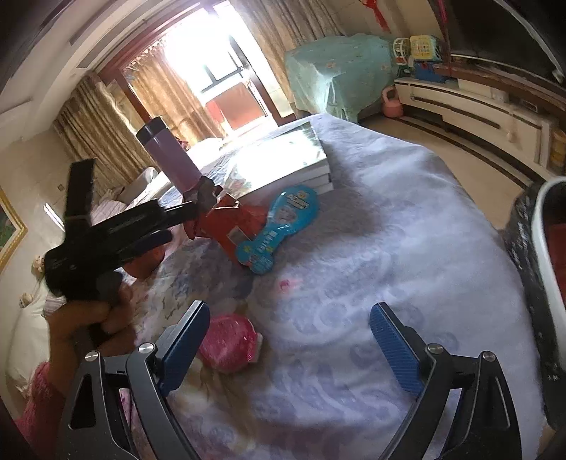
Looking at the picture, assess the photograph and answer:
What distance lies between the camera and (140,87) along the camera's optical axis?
1.851 m

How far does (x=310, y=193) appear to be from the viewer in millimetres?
217

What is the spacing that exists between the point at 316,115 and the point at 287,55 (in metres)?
1.762

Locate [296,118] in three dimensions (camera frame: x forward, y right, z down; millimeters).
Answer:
(2013, 105, -1284)

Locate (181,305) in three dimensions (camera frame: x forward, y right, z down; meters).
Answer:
(0.205, -0.110, 0.066)

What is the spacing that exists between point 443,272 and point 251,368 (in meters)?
0.135

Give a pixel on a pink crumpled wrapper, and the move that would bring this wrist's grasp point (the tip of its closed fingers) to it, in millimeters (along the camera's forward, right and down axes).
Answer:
[230, 343], offset (2, -38, 30)

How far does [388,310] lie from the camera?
9.8cm

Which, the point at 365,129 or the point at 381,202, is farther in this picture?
the point at 365,129

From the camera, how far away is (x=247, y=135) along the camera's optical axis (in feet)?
8.258

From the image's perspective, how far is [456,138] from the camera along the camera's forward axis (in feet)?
2.813

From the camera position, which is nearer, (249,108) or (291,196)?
(291,196)

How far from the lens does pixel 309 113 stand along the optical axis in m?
1.843

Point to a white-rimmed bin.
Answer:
(552,248)

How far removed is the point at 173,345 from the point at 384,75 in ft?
5.718

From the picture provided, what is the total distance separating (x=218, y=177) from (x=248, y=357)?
1.255 ft

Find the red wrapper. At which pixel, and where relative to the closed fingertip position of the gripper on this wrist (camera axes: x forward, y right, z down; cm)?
(234, 226), offset (6.9, -5.0, -5.1)

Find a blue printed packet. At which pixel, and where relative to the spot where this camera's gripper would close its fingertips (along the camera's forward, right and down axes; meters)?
(279, 226), offset (0.072, -0.007, -0.051)

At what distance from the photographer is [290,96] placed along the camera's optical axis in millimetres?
1808

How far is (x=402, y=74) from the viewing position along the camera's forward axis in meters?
1.046
